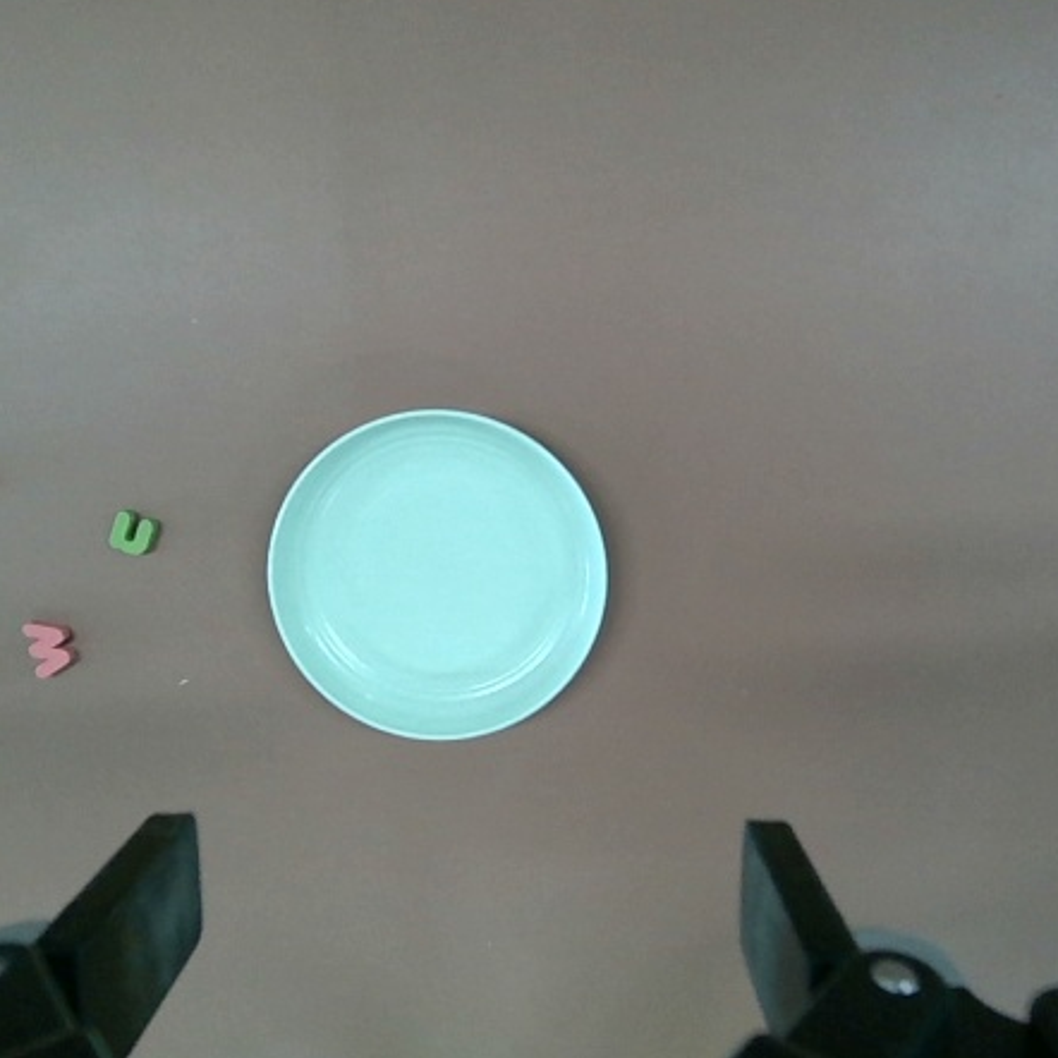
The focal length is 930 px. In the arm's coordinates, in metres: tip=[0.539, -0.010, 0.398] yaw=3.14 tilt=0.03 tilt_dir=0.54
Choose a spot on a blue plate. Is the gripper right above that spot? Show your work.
Blue plate: at (434, 554)
Going straight down, the gripper lands at: (533, 516)
Error right in the picture ≈ -0.060 m
Error up in the picture ≈ -0.022 m
Picture right, in the arm's axes = (cos(yaw), sin(yaw)) = (cos(3.14), sin(3.14)) = (-1.000, 0.002)
Picture up, in the arm's axes = (-sin(yaw), cos(yaw)) = (-0.002, -1.000)
Move = error right × picture right + error up × picture up = -0.060 × (-1.000, 0.002) + (-0.022) × (-0.002, -1.000) = (0.060, 0.022) m
New position = tip + move = (0.539, -0.010) + (0.060, 0.022) = (0.599, 0.012) m
Distance to move = √(0.060² + 0.022²) = 0.064 m
Lined up (within 0.02 m)? 0.064 ≥ 0.02, so no
